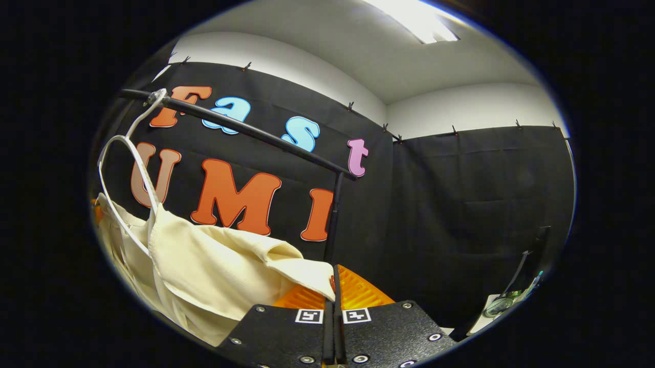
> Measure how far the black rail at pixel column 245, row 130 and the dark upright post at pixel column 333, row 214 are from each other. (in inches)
11.0
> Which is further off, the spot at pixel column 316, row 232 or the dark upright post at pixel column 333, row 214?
spot at pixel column 316, row 232
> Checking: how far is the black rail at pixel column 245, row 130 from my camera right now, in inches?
8.1
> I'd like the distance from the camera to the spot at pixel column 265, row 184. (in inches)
27.3
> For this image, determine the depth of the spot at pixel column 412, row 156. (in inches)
46.8
